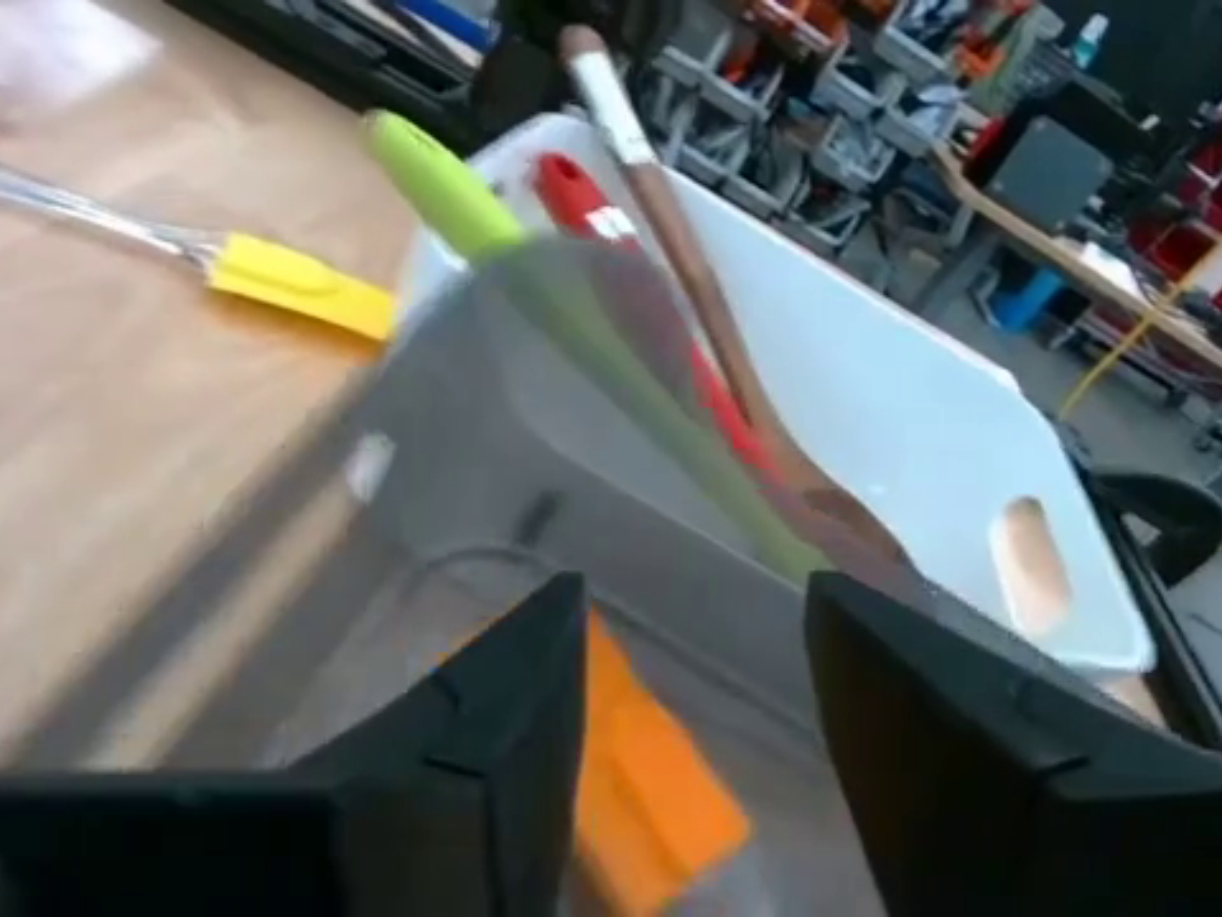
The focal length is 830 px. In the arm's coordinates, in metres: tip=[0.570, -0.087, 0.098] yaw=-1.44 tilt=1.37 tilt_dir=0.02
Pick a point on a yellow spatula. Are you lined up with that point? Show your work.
Yellow spatula: at (309, 286)
Going straight down, the gripper lands at: (436, 915)
Offset right in the image ~ -0.084 m
Offset up in the image ~ 0.167 m
Image right, in the arm's axes = (cos(yaw), sin(yaw)) = (cos(-1.44), sin(-1.44)) = (0.130, -0.991)
Image up, in the arm's axes = (-sin(yaw), cos(yaw)) = (0.991, 0.130)
Move = offset right * image right + offset up * image up = -0.084 * (0.130, -0.991) + 0.167 * (0.991, 0.130) = (0.155, 0.105) m
New position = tip + move = (0.570, -0.087) + (0.155, 0.105) = (0.725, 0.018) m
Distance to move = sqrt(0.155**2 + 0.105**2) = 0.187 m
Lined up (within 0.02 m)? 0.187 >= 0.02, so no
